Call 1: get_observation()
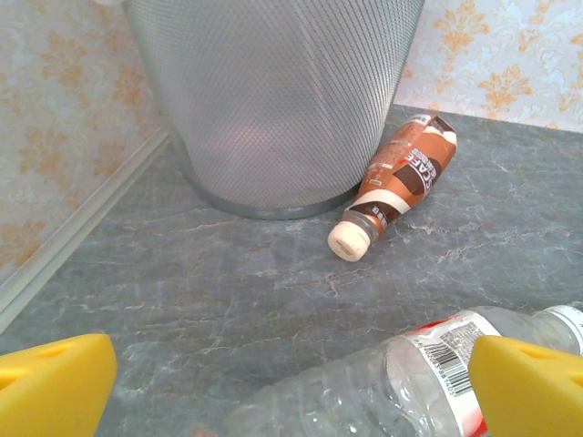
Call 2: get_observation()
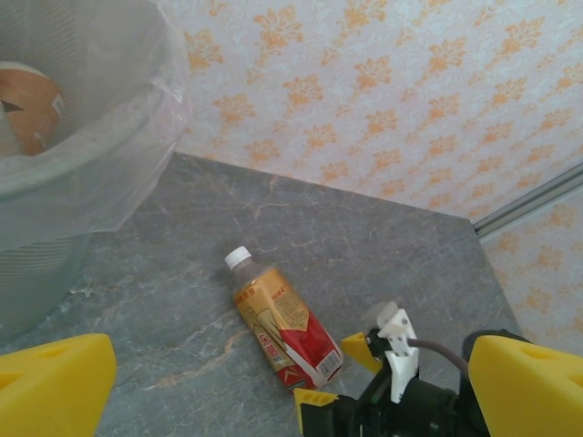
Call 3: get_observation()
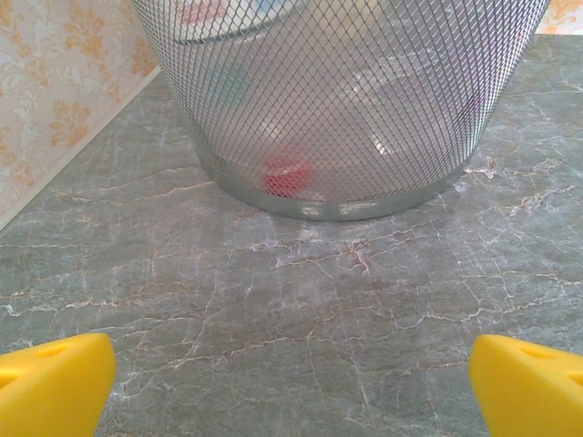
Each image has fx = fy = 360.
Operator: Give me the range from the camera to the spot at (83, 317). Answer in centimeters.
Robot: 18.7 cm
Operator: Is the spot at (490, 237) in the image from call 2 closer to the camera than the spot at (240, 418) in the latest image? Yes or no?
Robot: No
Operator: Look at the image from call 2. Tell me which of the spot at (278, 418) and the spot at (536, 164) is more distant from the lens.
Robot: The spot at (536, 164)
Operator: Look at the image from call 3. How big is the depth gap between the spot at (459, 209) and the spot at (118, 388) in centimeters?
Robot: 5.2 cm
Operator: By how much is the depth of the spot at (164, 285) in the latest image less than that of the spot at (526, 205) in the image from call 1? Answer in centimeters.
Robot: 15.3 cm
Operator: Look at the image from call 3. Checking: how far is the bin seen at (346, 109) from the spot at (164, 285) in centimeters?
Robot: 13.2 cm
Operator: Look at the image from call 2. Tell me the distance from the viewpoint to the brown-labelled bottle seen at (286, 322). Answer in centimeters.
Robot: 39.6 cm
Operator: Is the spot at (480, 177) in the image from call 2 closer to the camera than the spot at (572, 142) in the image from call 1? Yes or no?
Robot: No
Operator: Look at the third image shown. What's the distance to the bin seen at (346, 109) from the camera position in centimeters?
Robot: 15.4 cm
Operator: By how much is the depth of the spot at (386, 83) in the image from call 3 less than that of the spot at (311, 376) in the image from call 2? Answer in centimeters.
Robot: 23.8 cm
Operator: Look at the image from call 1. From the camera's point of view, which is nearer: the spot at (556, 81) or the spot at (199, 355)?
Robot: The spot at (199, 355)
